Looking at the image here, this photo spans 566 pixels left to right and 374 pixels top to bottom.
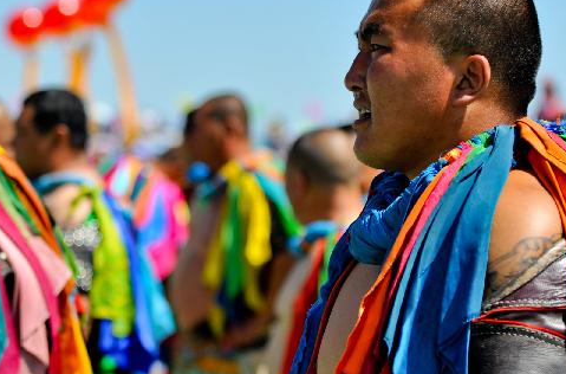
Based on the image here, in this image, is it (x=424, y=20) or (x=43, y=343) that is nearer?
(x=424, y=20)

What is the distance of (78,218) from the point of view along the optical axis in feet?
17.2

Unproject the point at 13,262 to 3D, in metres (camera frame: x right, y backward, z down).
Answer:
(-0.84, -3.64, 0.23)

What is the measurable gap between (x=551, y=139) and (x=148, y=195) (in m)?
6.69

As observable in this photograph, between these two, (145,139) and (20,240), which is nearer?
(20,240)

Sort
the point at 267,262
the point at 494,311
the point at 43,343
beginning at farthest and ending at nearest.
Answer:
the point at 267,262 → the point at 43,343 → the point at 494,311

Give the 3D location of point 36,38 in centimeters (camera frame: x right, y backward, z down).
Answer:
(-361, -1693, -217)

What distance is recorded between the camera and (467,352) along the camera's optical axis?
1886mm

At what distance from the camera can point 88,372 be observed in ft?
12.9

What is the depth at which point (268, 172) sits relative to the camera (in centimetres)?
691

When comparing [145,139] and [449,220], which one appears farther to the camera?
[145,139]

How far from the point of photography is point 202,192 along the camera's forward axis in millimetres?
7173

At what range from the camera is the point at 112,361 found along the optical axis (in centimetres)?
510

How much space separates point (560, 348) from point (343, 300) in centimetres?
51

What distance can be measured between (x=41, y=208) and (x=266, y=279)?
281 centimetres

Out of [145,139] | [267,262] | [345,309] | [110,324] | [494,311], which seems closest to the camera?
[494,311]

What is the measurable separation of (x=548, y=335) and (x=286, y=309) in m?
3.16

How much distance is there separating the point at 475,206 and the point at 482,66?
1.15ft

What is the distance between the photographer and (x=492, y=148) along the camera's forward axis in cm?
209

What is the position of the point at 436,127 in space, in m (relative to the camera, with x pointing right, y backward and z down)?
(0.30, -2.22, -0.12)

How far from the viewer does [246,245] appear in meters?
6.62

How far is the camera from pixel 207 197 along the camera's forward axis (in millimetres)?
7067

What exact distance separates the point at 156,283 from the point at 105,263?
346mm
